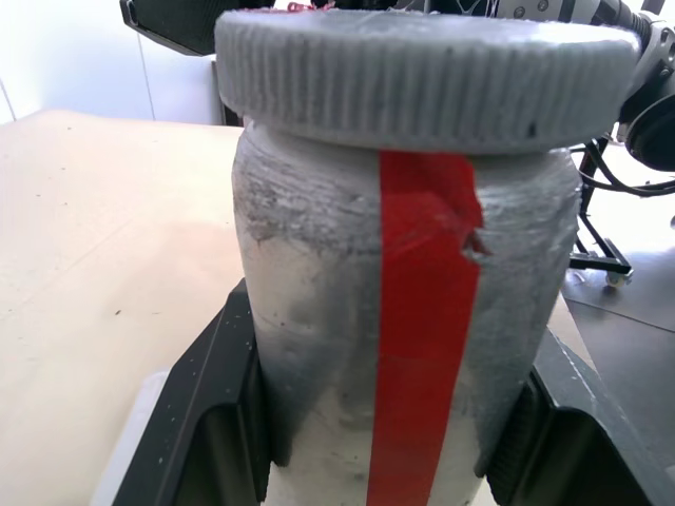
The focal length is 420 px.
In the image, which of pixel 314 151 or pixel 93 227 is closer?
pixel 314 151

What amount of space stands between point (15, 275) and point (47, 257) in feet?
0.10

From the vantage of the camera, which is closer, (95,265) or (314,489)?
(314,489)

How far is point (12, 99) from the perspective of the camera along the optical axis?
2.294 ft

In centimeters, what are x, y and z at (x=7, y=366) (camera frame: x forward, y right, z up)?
(25.5, -20.5, -7.0)

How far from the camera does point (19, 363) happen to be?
257mm

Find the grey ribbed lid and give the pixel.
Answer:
(422, 73)

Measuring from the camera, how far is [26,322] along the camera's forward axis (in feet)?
0.95

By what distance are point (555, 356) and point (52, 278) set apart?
0.38 meters

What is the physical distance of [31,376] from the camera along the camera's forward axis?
248 mm

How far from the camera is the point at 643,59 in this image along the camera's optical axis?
23.9cm

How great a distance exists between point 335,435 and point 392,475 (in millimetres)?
11

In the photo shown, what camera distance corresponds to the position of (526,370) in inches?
2.36

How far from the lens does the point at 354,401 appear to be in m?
0.06

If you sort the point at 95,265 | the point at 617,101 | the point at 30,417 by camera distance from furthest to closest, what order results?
the point at 95,265, the point at 30,417, the point at 617,101

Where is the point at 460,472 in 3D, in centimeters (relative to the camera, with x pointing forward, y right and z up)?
(6.5, 1.9, -3.4)

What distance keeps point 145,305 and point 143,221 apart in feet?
0.46

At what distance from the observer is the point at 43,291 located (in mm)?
320
